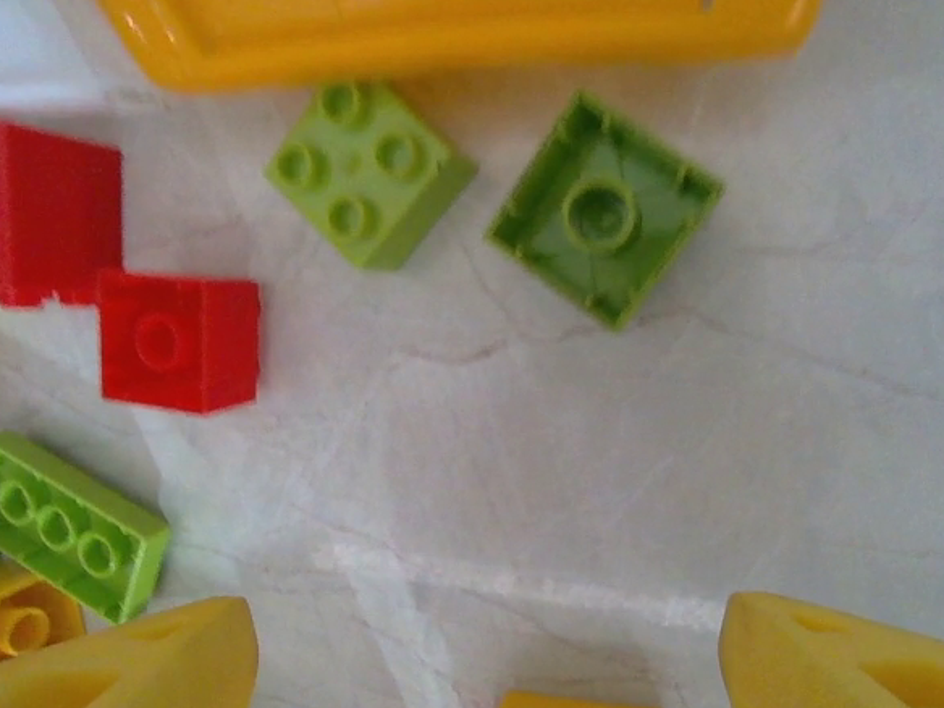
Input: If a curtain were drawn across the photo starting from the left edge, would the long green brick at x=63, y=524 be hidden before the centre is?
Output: Yes.
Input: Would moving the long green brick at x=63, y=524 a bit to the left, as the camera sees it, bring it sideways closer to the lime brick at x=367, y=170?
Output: No.
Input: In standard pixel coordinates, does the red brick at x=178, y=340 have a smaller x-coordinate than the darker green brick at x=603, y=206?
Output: Yes.
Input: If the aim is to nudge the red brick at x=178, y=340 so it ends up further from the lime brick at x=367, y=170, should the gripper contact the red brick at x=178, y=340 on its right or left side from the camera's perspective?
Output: Right.
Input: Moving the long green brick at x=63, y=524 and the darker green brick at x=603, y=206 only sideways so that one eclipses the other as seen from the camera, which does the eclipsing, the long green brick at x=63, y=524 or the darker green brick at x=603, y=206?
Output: The darker green brick.
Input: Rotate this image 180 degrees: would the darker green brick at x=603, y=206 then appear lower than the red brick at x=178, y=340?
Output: Yes.
